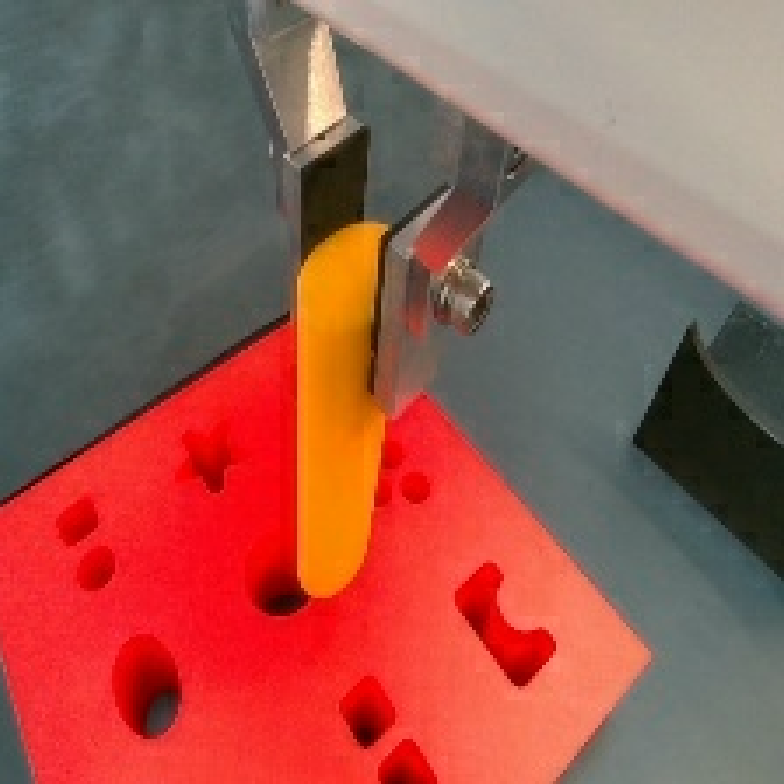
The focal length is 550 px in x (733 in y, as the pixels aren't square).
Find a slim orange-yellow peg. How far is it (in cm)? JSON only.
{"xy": [330, 358], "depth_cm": 13.2}
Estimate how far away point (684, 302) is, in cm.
42.0
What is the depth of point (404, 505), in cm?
27.2
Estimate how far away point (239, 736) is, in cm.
22.0
